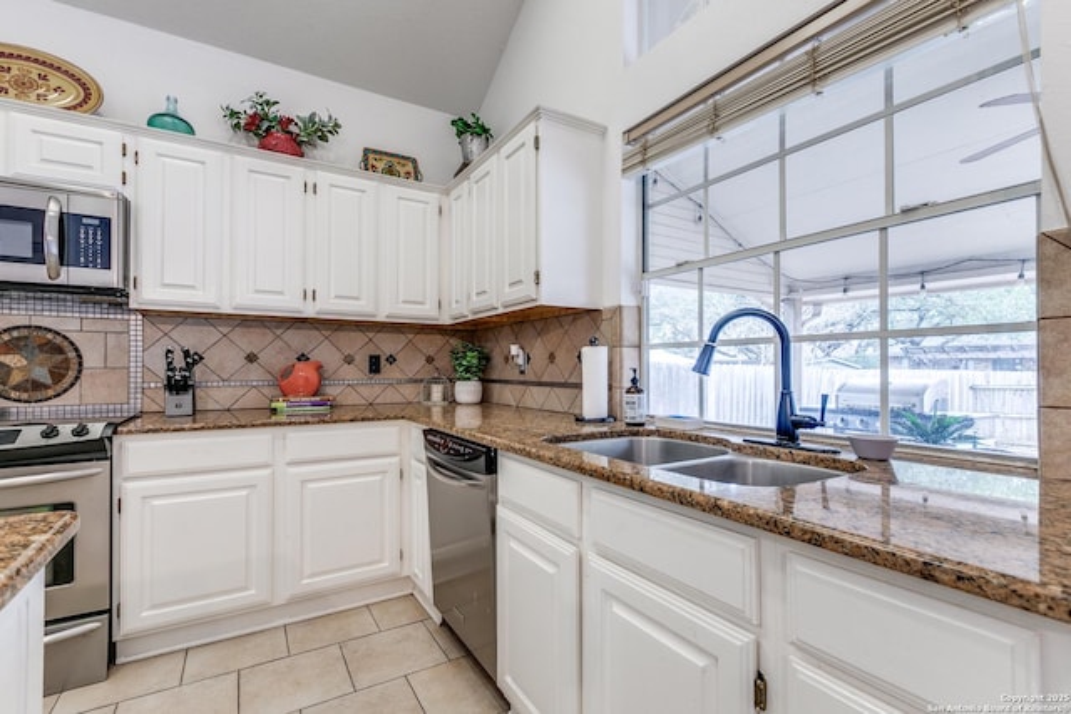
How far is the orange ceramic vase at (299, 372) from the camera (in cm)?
271.3
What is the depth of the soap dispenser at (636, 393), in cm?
210.0
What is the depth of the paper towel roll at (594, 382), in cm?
214.1
